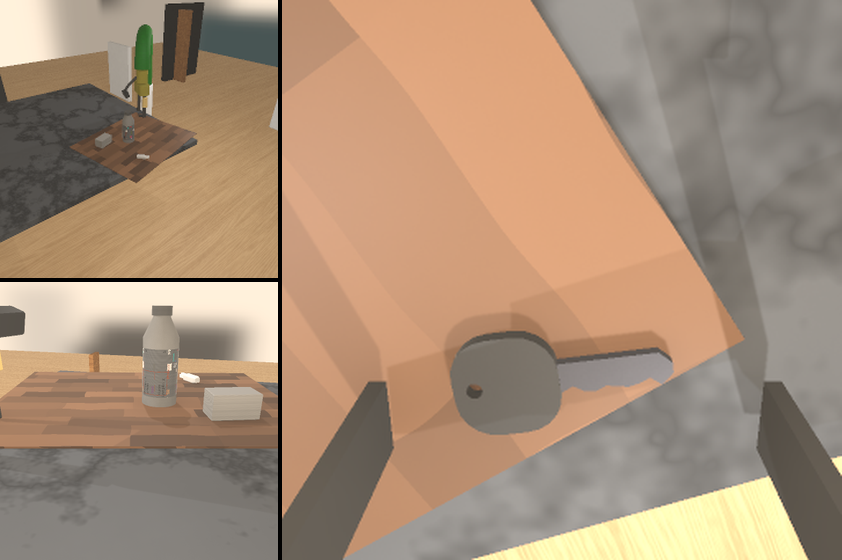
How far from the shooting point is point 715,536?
1070 millimetres

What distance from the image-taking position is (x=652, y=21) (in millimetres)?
106

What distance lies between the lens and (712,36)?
0.350 ft

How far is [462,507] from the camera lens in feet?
0.511

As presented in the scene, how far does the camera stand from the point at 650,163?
11.7cm

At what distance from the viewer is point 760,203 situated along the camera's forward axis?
0.393 feet
